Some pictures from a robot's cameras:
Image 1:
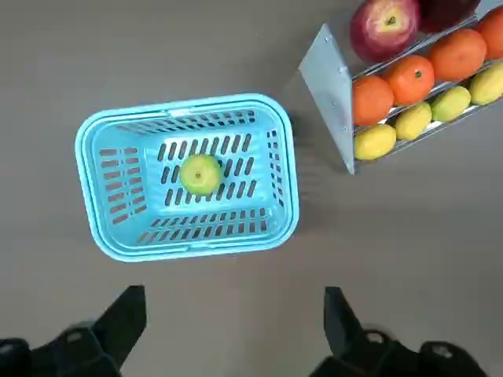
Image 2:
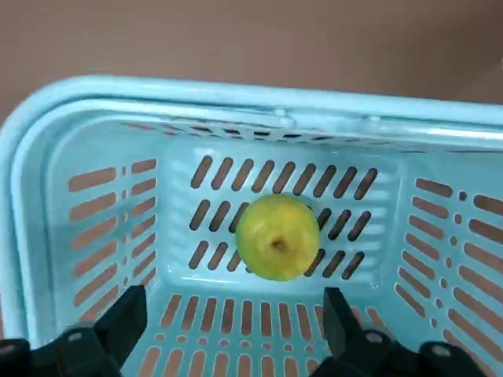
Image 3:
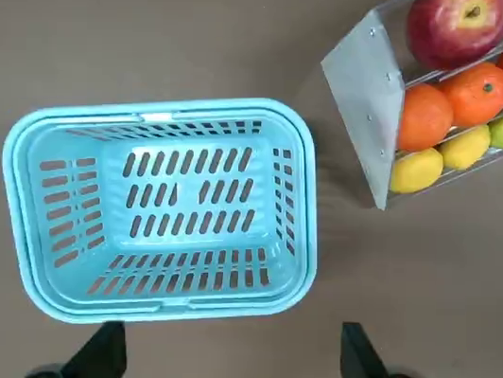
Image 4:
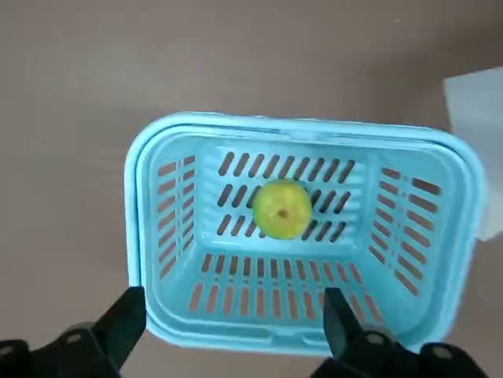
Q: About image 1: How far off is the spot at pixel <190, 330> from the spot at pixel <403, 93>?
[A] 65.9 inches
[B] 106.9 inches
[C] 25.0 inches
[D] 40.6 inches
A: C
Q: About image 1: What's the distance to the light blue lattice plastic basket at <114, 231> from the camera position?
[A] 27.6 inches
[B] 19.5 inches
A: B
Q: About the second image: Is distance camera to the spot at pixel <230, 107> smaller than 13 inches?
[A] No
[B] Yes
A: B
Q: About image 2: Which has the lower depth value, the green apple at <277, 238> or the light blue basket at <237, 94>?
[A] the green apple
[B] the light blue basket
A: B
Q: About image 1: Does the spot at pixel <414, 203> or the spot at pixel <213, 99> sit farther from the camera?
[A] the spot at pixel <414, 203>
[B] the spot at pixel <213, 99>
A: A
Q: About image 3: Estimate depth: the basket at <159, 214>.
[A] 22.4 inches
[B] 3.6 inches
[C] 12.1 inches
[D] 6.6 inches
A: A
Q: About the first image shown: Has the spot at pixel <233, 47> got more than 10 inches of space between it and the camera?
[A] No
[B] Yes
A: B
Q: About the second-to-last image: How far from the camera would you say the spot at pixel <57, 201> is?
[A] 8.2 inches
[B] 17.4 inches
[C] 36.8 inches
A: B
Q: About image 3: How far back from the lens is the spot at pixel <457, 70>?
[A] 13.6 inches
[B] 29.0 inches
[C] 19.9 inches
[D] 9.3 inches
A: A
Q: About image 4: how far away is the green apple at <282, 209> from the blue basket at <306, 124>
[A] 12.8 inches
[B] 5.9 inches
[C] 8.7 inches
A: B
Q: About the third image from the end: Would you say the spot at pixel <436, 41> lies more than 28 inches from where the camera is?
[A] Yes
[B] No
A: B
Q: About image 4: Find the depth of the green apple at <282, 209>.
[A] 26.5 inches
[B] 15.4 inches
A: B
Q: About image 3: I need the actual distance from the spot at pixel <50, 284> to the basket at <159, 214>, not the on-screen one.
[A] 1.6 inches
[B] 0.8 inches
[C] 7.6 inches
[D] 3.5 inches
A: C
